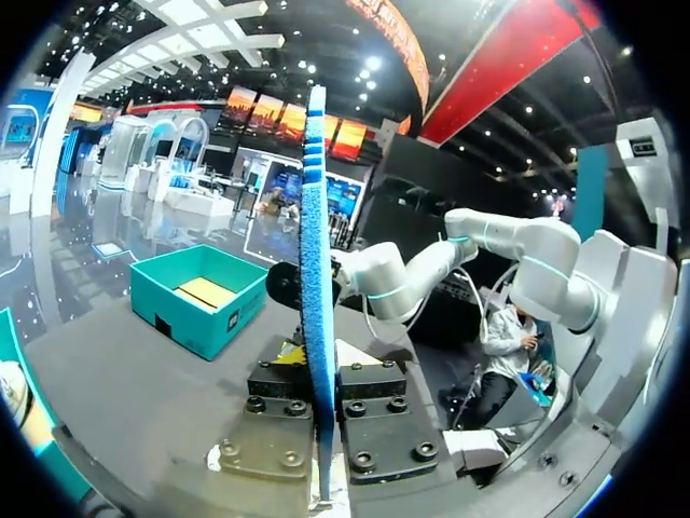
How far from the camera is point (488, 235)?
503 mm

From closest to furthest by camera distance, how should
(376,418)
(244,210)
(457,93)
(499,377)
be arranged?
(376,418), (499,377), (457,93), (244,210)

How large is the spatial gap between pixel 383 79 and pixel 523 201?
4.121 metres

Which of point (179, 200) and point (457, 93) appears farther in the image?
point (179, 200)

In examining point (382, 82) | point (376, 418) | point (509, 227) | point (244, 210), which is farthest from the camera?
point (244, 210)

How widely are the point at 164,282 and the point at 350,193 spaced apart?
20.118 feet

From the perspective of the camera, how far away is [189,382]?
0.351 m

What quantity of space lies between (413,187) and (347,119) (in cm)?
481.4

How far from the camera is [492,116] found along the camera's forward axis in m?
3.404

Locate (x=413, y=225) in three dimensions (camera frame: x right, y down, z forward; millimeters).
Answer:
(893, -370, 2502)

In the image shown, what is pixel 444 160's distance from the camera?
2.268 meters

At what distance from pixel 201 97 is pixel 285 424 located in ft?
28.574

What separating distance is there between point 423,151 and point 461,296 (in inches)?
68.37

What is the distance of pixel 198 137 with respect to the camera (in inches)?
196.85

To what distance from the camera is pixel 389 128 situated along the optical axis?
5902 millimetres

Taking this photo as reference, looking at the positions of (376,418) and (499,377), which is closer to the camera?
(376,418)

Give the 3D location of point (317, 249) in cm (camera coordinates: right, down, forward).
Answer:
(-0.6, -0.2, 7.1)

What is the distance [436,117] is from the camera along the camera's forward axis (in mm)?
4063

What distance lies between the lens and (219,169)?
578.2 cm

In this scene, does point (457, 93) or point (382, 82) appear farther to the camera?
point (382, 82)

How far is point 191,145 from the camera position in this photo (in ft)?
16.155

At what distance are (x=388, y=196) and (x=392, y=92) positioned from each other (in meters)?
3.975

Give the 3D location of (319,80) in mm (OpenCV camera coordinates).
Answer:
(-437, -4853, 4880)
